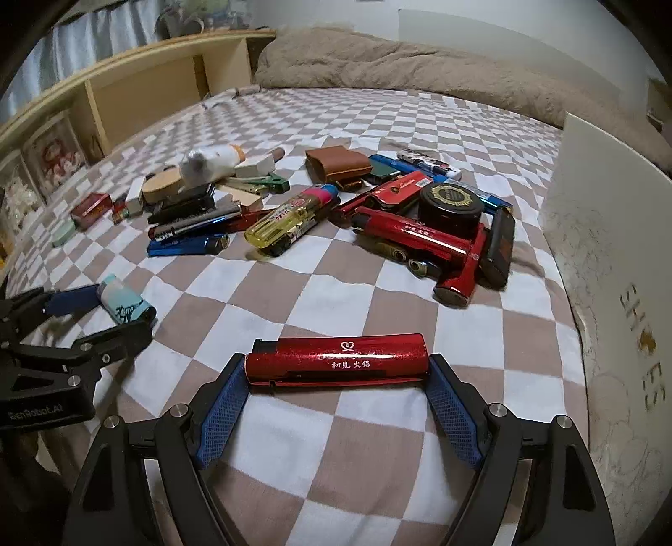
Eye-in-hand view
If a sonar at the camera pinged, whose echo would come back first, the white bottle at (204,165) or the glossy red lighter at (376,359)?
the glossy red lighter
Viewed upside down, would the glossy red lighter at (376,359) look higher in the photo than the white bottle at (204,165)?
yes
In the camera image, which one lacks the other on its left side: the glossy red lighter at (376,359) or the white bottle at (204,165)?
the white bottle
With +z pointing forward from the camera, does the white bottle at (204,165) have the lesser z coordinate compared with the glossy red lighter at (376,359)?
no
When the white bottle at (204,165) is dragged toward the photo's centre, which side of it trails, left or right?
left
